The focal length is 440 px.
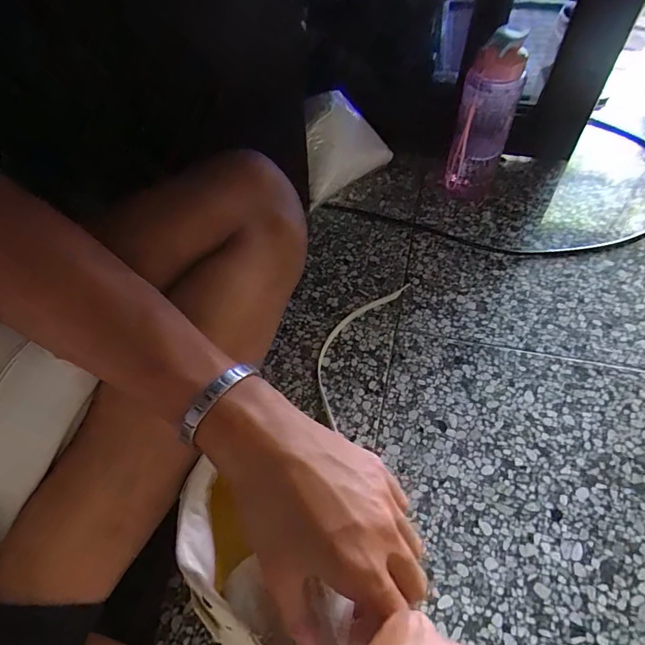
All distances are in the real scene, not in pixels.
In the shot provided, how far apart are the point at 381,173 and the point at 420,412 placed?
0.380 metres

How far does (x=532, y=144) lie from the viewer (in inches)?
24.51

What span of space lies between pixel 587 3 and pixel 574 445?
0.473 m

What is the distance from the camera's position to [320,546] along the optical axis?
227 mm

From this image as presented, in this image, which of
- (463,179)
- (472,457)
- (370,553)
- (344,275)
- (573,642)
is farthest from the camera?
(463,179)

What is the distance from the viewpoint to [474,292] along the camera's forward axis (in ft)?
1.723

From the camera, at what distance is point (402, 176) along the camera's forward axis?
2.164 ft

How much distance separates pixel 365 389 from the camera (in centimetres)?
45.7

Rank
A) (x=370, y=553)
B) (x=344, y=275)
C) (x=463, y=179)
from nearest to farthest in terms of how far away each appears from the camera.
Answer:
(x=370, y=553) < (x=344, y=275) < (x=463, y=179)

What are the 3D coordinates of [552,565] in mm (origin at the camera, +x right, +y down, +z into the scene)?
(190, 200, 360)

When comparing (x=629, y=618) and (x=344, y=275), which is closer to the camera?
(x=629, y=618)

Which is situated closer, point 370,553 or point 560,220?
point 370,553

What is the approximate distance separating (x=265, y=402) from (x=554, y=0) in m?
1.351

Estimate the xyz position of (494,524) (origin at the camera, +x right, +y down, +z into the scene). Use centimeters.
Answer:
(14.9, 17.5, 37.9)

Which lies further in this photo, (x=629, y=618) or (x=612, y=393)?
(x=612, y=393)

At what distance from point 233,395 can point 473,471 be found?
0.876ft

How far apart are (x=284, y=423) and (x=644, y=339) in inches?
17.29

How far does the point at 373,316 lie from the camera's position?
0.514 metres

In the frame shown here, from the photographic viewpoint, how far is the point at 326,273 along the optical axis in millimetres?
555

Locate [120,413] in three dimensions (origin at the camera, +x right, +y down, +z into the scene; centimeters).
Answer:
(-13.9, 6.2, 30.0)

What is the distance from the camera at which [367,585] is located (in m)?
0.223

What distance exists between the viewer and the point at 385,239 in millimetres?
586

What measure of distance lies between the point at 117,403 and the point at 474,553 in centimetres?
30.9
